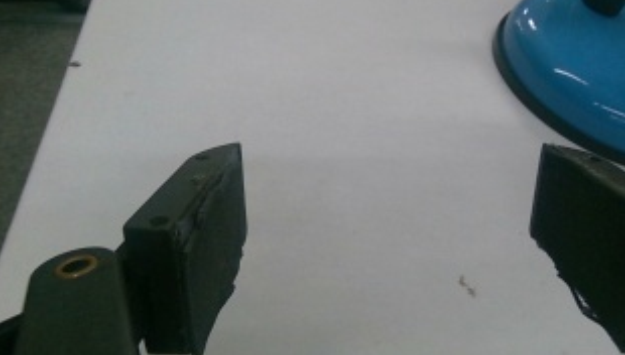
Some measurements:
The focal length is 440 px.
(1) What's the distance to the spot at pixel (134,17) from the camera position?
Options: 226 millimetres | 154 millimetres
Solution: 226 millimetres
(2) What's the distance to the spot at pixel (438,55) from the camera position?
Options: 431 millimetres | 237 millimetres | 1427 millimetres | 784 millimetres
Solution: 237 millimetres
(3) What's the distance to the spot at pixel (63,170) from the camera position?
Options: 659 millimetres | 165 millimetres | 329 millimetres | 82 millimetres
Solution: 165 millimetres
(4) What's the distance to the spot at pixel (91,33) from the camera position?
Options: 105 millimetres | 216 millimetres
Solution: 216 millimetres
